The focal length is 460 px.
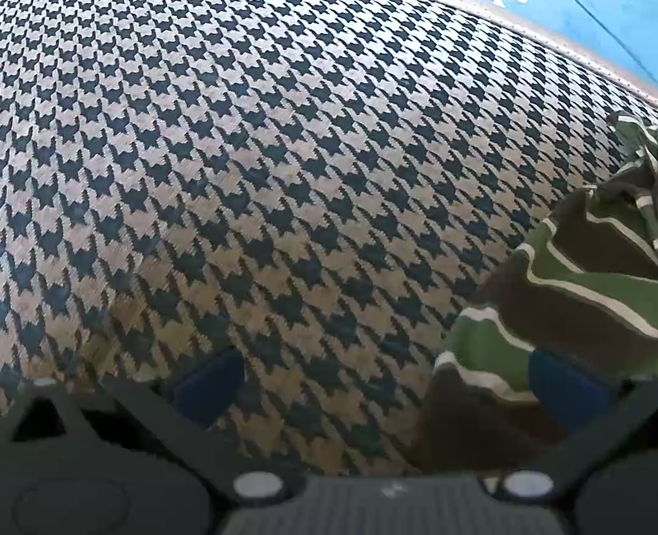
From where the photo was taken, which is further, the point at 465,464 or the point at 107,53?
the point at 107,53

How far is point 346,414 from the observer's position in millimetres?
175

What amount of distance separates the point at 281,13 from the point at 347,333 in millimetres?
281

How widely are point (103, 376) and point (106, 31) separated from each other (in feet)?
0.921

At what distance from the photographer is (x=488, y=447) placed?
0.161m

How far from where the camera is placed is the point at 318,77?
0.986 ft

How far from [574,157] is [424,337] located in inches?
7.98

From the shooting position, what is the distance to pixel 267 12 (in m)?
0.337

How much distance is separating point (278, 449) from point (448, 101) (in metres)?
0.258

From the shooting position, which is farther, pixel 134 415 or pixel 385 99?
pixel 385 99

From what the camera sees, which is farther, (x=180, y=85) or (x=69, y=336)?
(x=180, y=85)

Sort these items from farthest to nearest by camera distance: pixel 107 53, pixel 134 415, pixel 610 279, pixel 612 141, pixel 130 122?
pixel 612 141 → pixel 107 53 → pixel 130 122 → pixel 610 279 → pixel 134 415

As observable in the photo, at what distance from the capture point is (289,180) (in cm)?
24.3

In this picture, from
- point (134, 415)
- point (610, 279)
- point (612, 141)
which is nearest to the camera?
point (134, 415)

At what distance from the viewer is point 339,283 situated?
8.31 inches

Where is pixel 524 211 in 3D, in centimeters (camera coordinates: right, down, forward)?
(11.9, -3.4, 26.1)

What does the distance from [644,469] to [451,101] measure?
0.299 m

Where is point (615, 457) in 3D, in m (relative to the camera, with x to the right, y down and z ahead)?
(0.048, 0.034, 0.064)

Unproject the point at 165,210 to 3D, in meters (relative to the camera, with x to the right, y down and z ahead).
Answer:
(-0.082, -0.028, 0.219)

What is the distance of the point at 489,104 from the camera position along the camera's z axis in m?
0.312

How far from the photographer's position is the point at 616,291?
7.99 inches

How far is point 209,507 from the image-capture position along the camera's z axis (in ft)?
0.192

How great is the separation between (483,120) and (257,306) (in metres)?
0.214
